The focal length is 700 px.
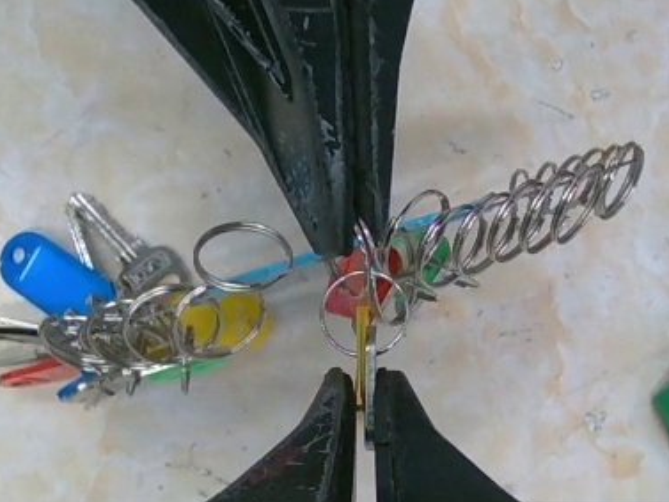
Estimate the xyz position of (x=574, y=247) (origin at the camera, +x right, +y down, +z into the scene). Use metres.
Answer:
(0.111, -0.002, 0.314)

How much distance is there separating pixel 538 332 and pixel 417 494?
9.49 inches

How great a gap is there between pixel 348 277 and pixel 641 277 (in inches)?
8.66

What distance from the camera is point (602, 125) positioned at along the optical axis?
0.326 metres

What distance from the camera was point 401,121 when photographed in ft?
0.991

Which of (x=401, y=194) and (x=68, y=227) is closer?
(x=68, y=227)

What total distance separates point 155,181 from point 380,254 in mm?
154

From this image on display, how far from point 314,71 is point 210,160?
173mm

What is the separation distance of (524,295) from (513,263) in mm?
15

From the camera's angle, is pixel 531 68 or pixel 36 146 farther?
pixel 531 68

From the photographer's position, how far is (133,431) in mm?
262

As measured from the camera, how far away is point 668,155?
333 millimetres

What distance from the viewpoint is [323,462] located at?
0.092 m

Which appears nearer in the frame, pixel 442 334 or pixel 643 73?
pixel 442 334

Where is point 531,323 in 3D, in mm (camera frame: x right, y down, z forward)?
(88, 33, 304)

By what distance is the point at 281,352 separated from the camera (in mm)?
278

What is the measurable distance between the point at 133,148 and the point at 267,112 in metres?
0.150

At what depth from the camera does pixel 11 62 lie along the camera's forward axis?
0.885 ft

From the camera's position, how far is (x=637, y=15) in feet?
1.110

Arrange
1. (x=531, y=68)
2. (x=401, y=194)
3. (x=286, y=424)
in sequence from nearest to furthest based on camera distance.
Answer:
(x=286, y=424) < (x=401, y=194) < (x=531, y=68)

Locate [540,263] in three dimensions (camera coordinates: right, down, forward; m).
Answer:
(0.093, 0.006, 0.309)

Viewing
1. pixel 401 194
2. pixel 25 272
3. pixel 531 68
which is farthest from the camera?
pixel 531 68

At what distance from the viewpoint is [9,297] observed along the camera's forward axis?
0.850ft
